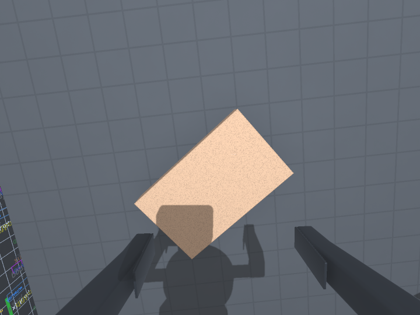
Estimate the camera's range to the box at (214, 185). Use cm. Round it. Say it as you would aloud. twenty-five centimetres
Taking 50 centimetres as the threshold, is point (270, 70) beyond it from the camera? no
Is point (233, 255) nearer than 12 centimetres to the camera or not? no
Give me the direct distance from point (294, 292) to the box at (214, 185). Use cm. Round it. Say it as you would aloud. twenty centimetres
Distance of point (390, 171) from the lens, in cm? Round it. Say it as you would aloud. twenty-eight centimetres
